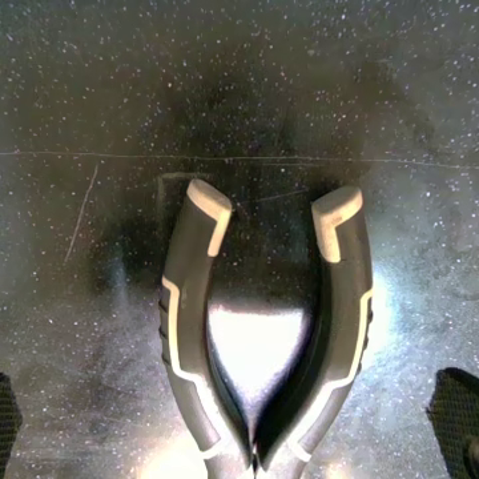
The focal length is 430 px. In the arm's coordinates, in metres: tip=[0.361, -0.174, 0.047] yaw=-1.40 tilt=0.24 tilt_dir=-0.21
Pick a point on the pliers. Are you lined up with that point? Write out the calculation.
Pliers: pixel (296, 421)
Spot straight below the gripper: (213, 354)
Gap right in the image ≈ 0.024 m
Gap up in the image ≈ -0.021 m
Image right, in the arm's axes = (cos(yaw), sin(yaw)) = (cos(-1.40), sin(-1.40)) = (0.170, -0.985)
Image up, in the arm's axes = (-sin(yaw), cos(yaw)) = (0.985, 0.170)
Move = gap right · image right + gap up · image up = 0.024 · (0.170, -0.985) + (-0.021) · (0.985, 0.170) = (-0.017, -0.027) m
New position = tip + move = (0.361, -0.174) + (-0.017, -0.027) = (0.344, -0.201) m
Length of the move = √((-0.017)² + (-0.027)²) = 0.032 m
Lined up (within 0.02 m)? 0.032 ≥ 0.02, so no
